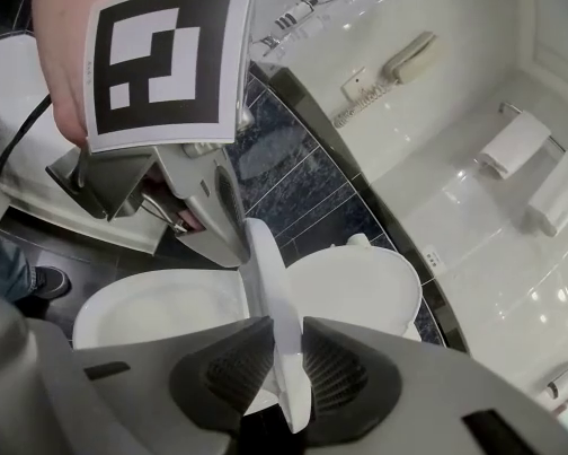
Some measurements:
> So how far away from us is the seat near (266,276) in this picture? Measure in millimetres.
120 mm.
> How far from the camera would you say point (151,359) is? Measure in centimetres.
It's roughly 4.5 cm from the lens.
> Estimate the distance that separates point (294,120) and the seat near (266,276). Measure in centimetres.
It comes to 44.3 cm.
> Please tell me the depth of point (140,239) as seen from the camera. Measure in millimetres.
Looks like 631 mm.
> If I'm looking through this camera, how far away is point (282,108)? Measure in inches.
Maybe 15.3 in.
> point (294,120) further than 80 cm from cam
no
